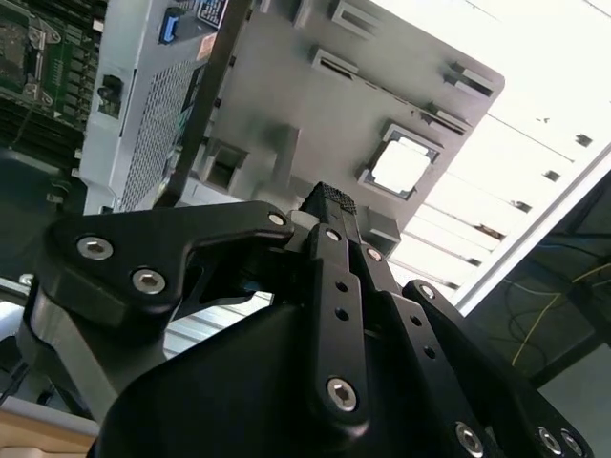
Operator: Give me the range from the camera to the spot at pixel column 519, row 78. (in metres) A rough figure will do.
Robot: roughly 0.32 m
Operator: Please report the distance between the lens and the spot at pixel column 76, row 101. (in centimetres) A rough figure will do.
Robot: roughly 33 cm
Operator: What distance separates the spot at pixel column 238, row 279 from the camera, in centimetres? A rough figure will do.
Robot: roughly 11 cm
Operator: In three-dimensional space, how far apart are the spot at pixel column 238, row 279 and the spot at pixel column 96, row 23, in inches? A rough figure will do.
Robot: roughly 11 in
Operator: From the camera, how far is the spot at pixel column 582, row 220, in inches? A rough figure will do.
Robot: roughly 49 in
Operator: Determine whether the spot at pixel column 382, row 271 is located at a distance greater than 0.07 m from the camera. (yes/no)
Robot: yes
